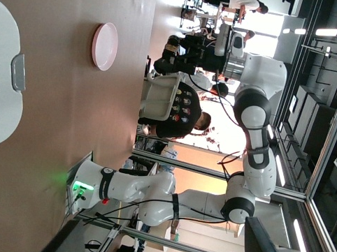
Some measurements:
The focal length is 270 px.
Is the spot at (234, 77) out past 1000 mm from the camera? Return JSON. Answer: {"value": false}
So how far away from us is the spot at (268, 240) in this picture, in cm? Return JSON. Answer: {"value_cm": 12.0}
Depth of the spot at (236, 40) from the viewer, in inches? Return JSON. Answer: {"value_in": 25.7}
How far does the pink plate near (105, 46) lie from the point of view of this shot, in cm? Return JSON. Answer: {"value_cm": 106.9}
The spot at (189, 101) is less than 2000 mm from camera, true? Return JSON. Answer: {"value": false}
